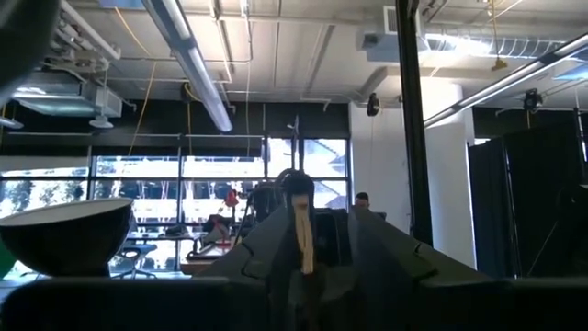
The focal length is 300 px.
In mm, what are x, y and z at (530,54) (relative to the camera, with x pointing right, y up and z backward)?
(2287, 1106, -2868)

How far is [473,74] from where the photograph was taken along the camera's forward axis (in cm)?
359.0

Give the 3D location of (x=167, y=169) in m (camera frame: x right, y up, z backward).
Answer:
(-1.739, -0.019, -4.025)

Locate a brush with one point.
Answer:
(301, 241)

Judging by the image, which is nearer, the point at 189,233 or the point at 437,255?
the point at 437,255

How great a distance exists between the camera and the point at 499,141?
2468 mm

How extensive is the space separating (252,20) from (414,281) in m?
3.102

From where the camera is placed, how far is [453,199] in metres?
3.666

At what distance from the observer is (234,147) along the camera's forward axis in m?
4.185

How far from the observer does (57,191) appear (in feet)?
12.562

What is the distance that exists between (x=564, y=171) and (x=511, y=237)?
0.700 metres

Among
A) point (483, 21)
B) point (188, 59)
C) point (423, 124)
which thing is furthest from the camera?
point (483, 21)

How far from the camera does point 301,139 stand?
4.251m

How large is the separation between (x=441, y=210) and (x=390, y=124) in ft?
4.458

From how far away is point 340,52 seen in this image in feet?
10.891

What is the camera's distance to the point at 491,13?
2722mm

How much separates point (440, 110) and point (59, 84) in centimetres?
436.6

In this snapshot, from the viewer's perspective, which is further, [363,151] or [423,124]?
[363,151]
